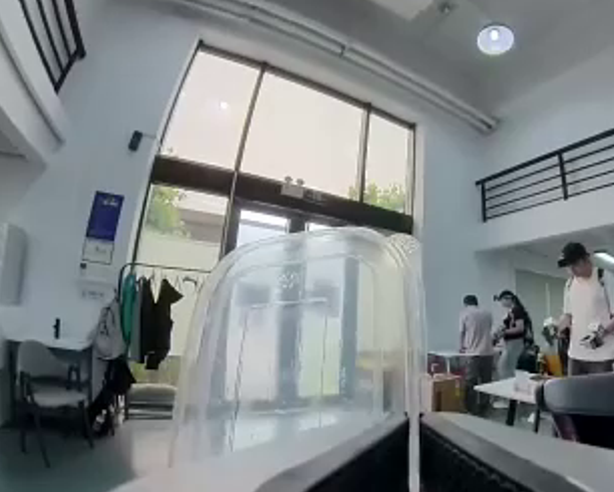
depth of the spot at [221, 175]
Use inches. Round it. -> 140 inches
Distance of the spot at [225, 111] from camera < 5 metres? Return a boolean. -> true
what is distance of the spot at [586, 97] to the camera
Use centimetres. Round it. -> 283 centimetres
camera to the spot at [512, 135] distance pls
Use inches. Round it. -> 161 inches
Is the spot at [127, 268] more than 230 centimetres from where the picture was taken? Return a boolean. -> true
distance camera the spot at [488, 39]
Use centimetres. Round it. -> 315 centimetres
